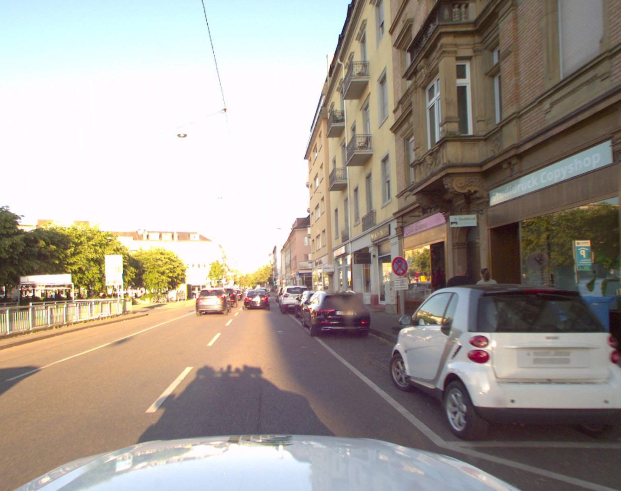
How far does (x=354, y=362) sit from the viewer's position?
26.5ft

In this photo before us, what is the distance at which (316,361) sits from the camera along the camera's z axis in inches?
325

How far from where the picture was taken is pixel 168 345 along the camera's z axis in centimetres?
1038

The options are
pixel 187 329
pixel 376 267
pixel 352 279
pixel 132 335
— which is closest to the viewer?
pixel 132 335

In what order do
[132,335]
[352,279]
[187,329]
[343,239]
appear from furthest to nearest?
[343,239] → [352,279] → [187,329] → [132,335]

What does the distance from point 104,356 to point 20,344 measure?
5.46 metres

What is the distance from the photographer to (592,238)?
1189 cm

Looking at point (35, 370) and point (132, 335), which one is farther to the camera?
point (132, 335)

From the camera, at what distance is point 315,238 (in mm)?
43929

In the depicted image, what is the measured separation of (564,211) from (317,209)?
114ft

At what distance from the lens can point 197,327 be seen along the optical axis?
15.7 meters

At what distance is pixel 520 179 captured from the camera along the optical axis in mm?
10283

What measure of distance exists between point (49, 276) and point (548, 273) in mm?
28069

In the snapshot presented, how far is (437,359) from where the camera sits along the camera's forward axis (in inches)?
187

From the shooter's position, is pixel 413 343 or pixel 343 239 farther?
pixel 343 239

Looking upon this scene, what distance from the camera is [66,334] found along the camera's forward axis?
47.5 feet

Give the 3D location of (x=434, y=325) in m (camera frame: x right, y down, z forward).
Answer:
(1.44, 0.96, 4.86)

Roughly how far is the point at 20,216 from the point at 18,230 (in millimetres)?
1195

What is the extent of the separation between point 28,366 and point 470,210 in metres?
11.9

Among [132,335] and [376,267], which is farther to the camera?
[376,267]

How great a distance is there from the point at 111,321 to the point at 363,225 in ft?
49.8

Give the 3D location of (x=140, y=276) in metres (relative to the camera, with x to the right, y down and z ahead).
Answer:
(-20.57, 3.66, 44.77)

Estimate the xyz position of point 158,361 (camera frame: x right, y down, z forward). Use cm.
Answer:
(-332, 249, 800)
